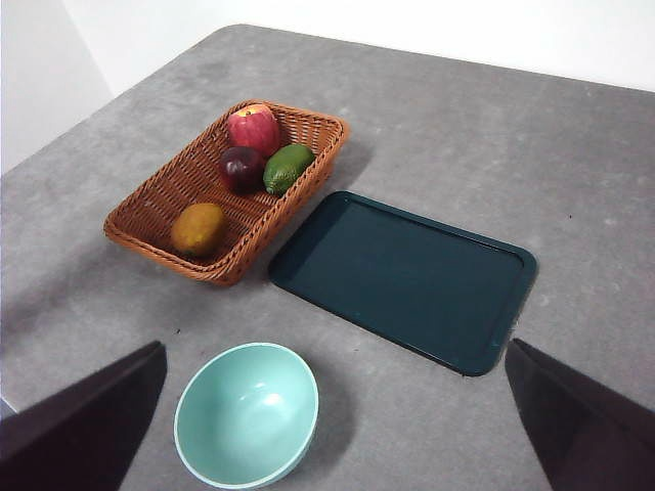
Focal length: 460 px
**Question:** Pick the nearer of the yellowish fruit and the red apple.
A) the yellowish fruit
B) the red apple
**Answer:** A

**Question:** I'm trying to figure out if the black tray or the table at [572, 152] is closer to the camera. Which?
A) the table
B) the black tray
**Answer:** B

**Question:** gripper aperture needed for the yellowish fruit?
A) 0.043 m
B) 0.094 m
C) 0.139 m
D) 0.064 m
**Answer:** D

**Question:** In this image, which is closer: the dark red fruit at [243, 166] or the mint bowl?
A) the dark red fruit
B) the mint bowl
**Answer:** B

